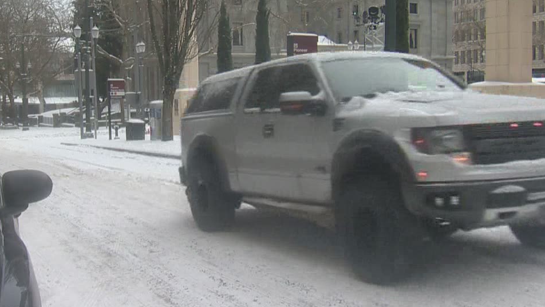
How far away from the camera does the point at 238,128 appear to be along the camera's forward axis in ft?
23.6

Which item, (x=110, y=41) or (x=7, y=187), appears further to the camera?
(x=110, y=41)

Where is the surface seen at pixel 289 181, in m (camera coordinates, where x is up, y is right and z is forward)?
(-0.26, 0.16, 6.37)

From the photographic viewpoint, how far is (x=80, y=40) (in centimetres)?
4043

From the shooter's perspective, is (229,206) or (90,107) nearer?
(229,206)

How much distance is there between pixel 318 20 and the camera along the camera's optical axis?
61292mm

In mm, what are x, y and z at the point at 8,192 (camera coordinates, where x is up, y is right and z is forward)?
(-202, -1379, 3585)

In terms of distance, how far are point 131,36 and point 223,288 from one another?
55063 mm

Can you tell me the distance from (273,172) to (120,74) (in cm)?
6160

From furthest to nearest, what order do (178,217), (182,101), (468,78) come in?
(468,78) → (182,101) → (178,217)

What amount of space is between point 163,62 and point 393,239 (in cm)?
1979

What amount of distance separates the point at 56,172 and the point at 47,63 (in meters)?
46.1

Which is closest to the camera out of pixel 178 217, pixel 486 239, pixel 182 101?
pixel 486 239

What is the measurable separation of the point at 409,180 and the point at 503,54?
12826 mm

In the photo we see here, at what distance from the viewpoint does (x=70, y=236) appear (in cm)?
806

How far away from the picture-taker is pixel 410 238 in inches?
201

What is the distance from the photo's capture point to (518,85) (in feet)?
52.6

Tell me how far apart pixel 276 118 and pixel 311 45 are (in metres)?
12.2

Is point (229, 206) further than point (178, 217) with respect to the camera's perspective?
No

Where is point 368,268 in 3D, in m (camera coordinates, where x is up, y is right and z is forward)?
(-0.92, 0.76, 5.38)

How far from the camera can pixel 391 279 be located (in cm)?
526

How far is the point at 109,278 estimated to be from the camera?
19.7 feet

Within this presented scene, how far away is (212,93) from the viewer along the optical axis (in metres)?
7.98
